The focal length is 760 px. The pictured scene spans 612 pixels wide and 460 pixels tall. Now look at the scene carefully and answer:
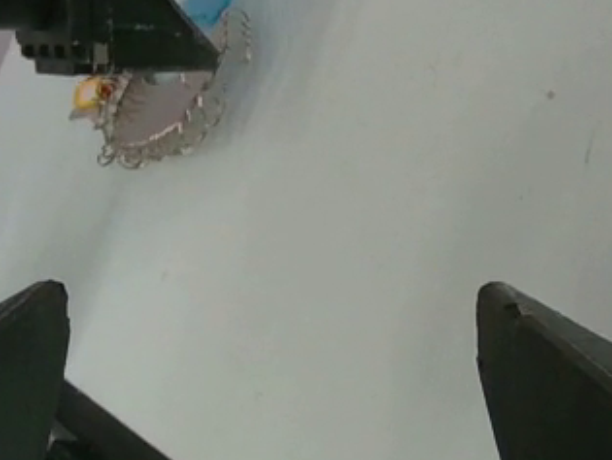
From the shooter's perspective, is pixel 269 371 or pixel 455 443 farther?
pixel 269 371

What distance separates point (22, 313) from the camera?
125 mm

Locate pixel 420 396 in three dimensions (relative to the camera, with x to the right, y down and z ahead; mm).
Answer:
(52, 76, 349)

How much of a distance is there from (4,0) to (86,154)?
0.263m

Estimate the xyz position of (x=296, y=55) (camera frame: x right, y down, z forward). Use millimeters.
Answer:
(-6, -108, 468)

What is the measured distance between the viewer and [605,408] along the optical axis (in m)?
0.094

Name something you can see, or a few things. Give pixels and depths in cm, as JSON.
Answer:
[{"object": "keys", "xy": [154, 123], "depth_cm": 50.9}]

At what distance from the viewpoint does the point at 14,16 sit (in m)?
0.345

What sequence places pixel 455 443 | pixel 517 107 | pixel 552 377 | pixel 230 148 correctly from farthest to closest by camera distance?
pixel 230 148 > pixel 517 107 > pixel 455 443 > pixel 552 377

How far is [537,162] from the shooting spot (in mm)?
345

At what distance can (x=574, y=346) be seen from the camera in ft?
0.358

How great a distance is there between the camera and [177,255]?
1.593 ft

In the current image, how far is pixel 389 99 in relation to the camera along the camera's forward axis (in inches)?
16.14

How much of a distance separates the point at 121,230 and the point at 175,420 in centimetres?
15.3

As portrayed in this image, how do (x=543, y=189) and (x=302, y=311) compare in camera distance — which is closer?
(x=543, y=189)

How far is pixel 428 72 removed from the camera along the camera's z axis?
15.70 inches

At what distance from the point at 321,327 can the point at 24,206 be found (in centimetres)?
35.2

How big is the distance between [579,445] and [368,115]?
328 millimetres
